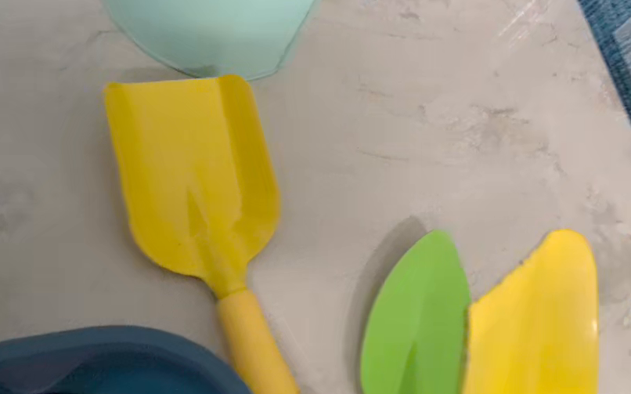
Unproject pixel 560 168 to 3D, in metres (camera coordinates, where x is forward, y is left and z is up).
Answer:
(0.394, -0.198, 0.022)

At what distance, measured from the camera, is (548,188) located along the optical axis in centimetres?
38.0

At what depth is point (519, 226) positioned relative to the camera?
35.3 cm

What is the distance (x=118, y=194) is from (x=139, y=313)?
0.172 feet

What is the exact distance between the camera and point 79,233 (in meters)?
0.256

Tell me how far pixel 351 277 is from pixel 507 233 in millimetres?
126

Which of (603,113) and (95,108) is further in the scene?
(603,113)

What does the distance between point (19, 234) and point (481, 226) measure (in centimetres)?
24.1

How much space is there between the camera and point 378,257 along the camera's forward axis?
0.987 ft

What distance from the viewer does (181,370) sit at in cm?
19.3

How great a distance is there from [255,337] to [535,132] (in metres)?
0.274

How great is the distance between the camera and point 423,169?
0.340 m

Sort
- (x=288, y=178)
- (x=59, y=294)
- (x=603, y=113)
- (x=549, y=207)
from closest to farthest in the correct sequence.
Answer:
(x=59, y=294) < (x=288, y=178) < (x=549, y=207) < (x=603, y=113)

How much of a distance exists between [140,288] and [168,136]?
66 millimetres

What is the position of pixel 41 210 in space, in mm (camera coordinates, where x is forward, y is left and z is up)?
(256, 106, -5)

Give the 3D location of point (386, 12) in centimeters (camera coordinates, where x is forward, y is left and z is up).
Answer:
(38.5, -5.4, 12.7)

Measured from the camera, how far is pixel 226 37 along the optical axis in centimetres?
28.2

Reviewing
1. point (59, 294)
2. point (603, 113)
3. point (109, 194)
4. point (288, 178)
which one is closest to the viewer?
point (59, 294)

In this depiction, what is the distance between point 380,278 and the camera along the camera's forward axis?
11.65 inches

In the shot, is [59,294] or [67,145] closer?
[59,294]

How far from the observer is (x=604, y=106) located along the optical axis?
45.0 cm

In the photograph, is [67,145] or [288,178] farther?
[288,178]

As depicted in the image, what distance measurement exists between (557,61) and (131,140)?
0.363 meters
